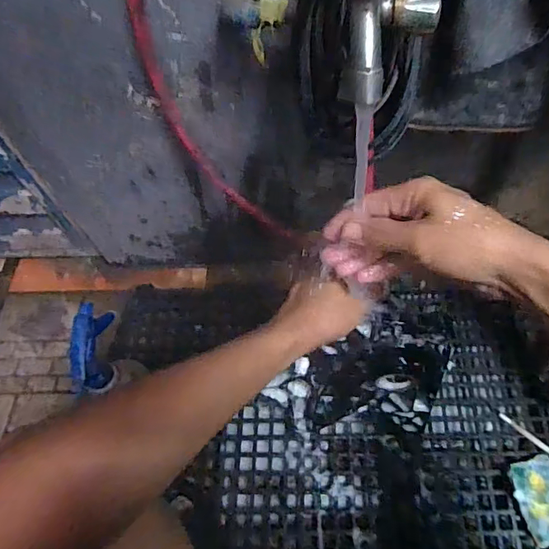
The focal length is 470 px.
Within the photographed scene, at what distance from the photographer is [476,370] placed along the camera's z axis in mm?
784

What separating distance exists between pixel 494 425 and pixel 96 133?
73.2 cm

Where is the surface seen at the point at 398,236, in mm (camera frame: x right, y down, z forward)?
(87, -28, 323)

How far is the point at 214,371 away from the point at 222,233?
613 mm

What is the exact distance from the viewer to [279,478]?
757 millimetres

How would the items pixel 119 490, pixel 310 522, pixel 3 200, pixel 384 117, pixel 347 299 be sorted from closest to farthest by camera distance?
pixel 119 490, pixel 384 117, pixel 347 299, pixel 310 522, pixel 3 200

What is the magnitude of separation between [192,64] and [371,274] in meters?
0.345

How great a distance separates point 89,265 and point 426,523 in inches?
29.08

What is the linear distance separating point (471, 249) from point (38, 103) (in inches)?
22.81

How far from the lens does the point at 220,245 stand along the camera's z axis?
93.0 centimetres

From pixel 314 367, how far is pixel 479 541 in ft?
1.216

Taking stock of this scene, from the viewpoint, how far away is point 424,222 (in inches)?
12.19

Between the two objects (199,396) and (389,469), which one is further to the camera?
(389,469)

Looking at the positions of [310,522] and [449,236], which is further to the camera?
[310,522]

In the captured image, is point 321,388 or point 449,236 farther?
point 321,388

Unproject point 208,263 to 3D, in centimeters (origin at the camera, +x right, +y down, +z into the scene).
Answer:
(-12.6, -2.7, 94.5)

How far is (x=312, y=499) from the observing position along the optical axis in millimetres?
739

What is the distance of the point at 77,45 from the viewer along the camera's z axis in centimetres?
53.5

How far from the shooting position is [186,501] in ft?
2.361

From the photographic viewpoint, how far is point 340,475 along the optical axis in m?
0.747

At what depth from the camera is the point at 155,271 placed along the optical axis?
38.38 inches

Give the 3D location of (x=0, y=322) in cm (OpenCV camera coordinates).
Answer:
(-51.5, 8.4, 95.6)

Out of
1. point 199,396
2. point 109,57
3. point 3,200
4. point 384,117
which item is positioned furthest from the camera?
point 3,200
